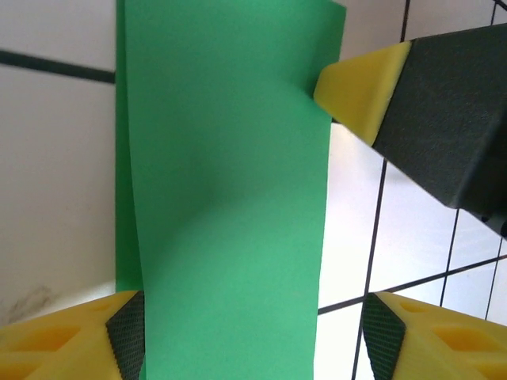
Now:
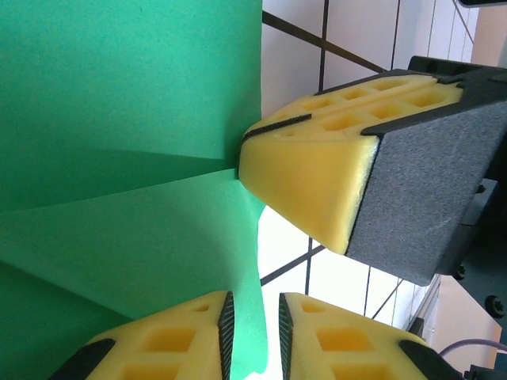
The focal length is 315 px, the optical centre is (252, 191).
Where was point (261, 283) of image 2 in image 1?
[317, 313]
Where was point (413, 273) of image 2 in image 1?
moved
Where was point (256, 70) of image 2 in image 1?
[326, 155]
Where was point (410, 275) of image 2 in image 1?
moved
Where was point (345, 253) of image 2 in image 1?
moved
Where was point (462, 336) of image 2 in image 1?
out of view
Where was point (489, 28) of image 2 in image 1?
out of view
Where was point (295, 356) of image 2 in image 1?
on the gripper
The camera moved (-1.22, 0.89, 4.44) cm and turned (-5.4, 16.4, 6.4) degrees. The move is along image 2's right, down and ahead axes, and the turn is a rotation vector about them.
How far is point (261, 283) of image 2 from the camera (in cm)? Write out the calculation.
In image 1: (317, 313)
Lens distortion: small
Without the rotation = (317, 313) rotated by (5.4, -16.4, -6.4) degrees = (236, 275)
Disparity in x = 236 - 261 = -25 px
Pixels from centre = 236 - 252 = -16 px
Depth = (focal length * move right - pixels from centre * move ahead) / disparity = (315 * (-1.22) - (-16) * 4.44) / (-25) = (-384.3 - (-71.04)) / (-25) = -313.26 / (-25) = 12.5 cm
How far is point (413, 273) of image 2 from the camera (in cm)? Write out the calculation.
In image 1: it moved, so can't triangulate
Depth ≈ 9.5 cm
